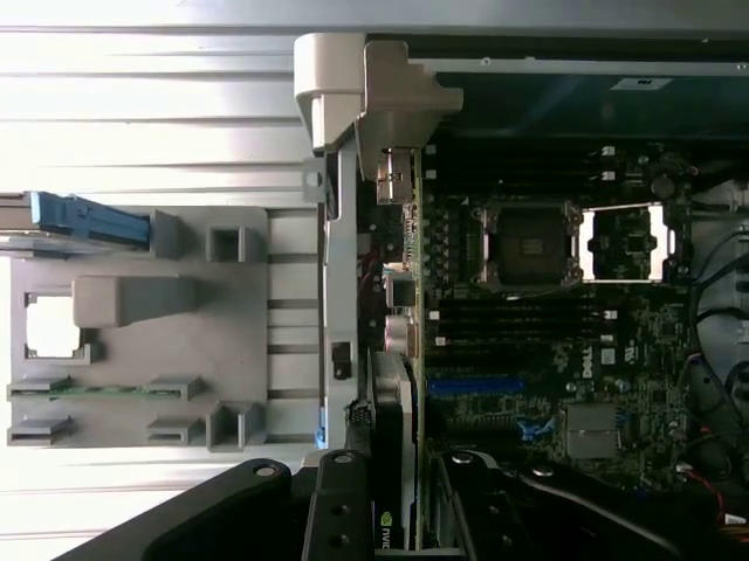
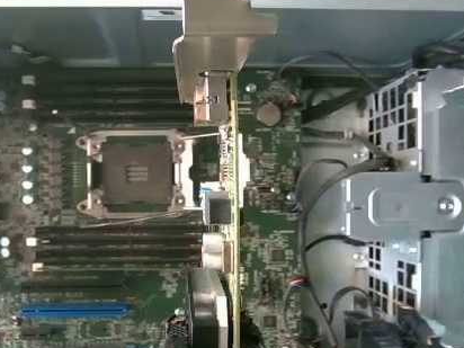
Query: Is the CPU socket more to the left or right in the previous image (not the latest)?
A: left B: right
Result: B
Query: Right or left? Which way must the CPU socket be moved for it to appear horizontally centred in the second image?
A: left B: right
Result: B
